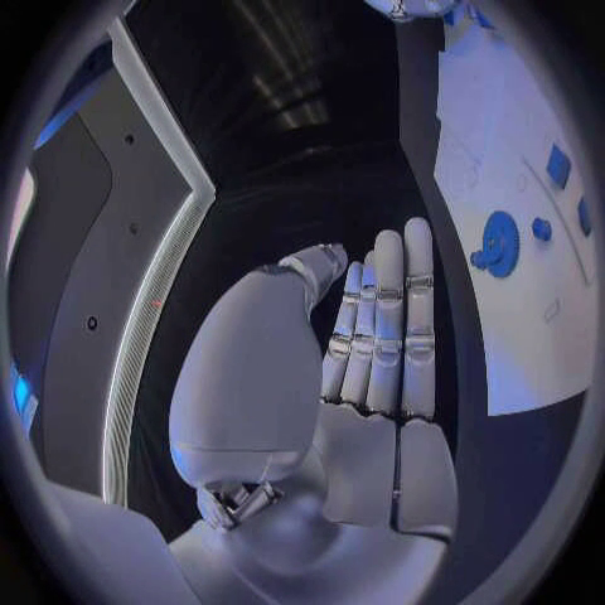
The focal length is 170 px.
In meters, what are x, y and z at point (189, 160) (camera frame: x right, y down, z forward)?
(-1.220, -1.212, 1.325)

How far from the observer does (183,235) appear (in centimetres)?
127.8

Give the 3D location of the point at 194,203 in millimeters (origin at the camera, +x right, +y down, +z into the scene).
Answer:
(-1090, -792, 1378)

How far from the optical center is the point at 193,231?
4.445ft

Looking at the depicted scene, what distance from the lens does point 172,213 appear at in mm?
1216

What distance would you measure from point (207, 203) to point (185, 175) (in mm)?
347

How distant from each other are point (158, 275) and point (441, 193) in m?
1.714

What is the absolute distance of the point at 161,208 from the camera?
44.98 inches

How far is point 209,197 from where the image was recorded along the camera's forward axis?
1.503 m

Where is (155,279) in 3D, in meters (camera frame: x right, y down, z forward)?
(-1.217, -0.157, 1.074)

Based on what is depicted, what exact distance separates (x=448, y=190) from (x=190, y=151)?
2189 millimetres

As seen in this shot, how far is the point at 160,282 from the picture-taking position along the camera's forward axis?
110.5cm

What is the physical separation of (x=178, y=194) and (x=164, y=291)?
2.570ft

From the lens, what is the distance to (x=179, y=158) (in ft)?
4.069

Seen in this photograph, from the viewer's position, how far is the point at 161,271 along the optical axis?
1118 mm

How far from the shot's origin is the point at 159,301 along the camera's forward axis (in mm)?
1084
